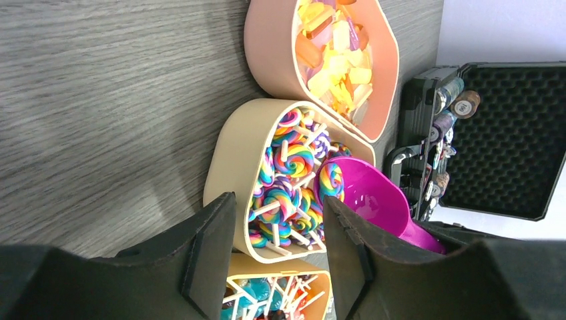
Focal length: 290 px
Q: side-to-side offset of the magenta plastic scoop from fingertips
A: About 8.9cm to the right, I think.
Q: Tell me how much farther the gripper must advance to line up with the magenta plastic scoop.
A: Approx. 6.8cm.
